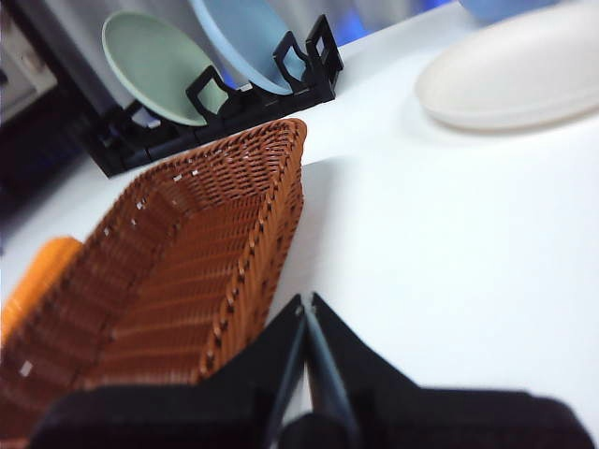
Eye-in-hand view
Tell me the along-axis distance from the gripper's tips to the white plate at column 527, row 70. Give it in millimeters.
314mm
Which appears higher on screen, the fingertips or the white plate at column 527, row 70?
The white plate at column 527, row 70
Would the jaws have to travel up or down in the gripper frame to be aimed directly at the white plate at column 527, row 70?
Up
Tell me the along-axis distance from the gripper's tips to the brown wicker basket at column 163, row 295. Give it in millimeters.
197mm
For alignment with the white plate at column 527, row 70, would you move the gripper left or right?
Right
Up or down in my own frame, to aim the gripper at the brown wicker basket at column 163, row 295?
Down
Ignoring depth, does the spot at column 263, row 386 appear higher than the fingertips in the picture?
No
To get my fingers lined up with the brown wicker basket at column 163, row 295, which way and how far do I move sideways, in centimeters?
Left by 11.8cm
